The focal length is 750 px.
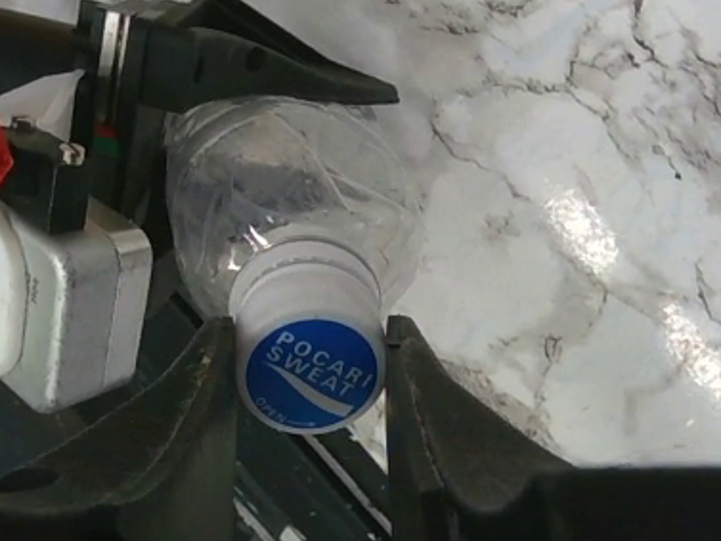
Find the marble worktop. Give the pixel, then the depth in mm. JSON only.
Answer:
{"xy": [649, 58], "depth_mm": 287}

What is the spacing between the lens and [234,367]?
0.13 meters

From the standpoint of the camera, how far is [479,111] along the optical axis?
12.55 inches

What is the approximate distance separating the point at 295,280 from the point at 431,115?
200mm

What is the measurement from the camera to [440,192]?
340mm

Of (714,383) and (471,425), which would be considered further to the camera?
(714,383)

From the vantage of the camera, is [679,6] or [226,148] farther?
[679,6]

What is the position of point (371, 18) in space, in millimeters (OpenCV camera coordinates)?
(5, -109, 320)

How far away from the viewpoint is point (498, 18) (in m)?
0.30

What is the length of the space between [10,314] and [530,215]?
0.750 ft

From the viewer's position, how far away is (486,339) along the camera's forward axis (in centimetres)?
35.9

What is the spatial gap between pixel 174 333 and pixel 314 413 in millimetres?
309

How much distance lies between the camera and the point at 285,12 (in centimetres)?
33.3

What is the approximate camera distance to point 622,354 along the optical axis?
33.7 centimetres

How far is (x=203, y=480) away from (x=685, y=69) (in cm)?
25.5

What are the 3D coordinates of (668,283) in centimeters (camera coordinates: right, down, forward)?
(12.9, 0.5, 31.7)

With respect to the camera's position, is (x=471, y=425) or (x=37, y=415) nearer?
(x=471, y=425)

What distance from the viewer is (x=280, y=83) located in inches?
9.01

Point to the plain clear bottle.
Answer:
[285,201]

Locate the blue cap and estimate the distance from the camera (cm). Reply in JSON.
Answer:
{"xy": [312, 375], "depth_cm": 14.0}
